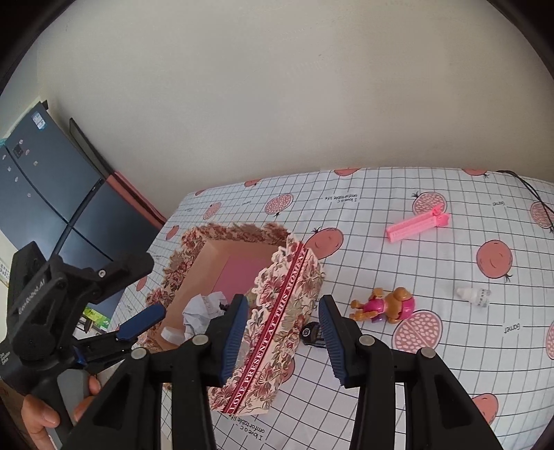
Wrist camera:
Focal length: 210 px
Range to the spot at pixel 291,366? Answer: Around 259 millimeters
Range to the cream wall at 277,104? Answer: Around 435 millimeters
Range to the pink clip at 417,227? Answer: Around 268 millimeters
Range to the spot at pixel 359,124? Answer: Around 397 millimeters
